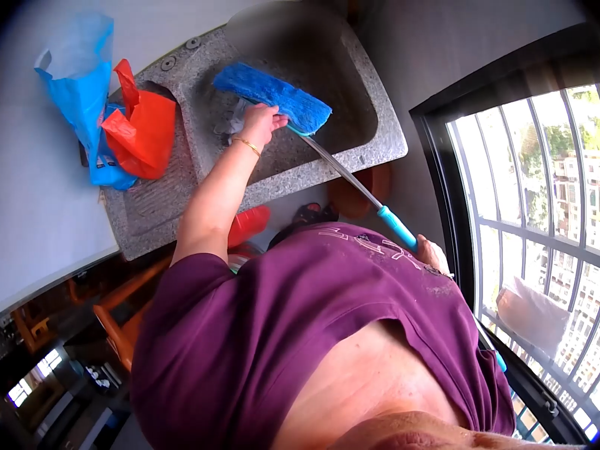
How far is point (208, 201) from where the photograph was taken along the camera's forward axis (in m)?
0.319

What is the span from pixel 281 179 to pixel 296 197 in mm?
755

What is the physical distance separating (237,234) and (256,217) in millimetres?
218

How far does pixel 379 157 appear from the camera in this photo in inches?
20.37

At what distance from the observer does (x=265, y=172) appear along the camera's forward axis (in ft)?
2.361

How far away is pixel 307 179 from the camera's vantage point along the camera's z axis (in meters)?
0.532

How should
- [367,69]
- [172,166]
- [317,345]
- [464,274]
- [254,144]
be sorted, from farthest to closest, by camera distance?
[464,274] > [172,166] > [367,69] > [254,144] > [317,345]

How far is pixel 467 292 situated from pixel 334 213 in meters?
0.786

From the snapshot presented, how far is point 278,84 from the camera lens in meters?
0.514

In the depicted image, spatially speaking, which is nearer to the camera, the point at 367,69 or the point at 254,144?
the point at 254,144

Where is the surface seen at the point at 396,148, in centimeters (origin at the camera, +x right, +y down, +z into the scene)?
(23.5, -18.9, 51.3)

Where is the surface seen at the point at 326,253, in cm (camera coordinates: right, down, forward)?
(2.6, 2.8, 23.0)

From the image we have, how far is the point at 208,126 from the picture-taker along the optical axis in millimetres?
670

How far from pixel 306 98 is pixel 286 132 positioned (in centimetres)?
21.0

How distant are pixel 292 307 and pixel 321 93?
67.0cm

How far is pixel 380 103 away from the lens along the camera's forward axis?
48.9cm

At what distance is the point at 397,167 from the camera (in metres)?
0.878

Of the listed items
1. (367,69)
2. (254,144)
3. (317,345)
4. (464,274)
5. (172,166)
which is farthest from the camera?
(464,274)

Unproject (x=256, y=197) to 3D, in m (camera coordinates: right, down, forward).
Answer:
(-0.102, -0.064, 0.538)

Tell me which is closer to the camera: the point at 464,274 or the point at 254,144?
the point at 254,144

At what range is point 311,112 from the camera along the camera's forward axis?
0.498 meters

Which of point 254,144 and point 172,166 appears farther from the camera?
point 172,166

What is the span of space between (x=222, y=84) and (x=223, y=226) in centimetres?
42.5
